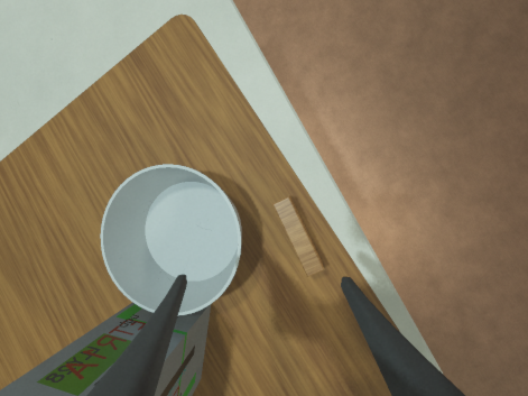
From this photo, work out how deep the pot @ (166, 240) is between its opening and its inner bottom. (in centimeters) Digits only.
4.1
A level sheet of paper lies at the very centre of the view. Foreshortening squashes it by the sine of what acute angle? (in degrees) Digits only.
83
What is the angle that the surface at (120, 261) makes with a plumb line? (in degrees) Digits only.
11
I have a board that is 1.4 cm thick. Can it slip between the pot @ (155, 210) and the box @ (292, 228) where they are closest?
Yes.
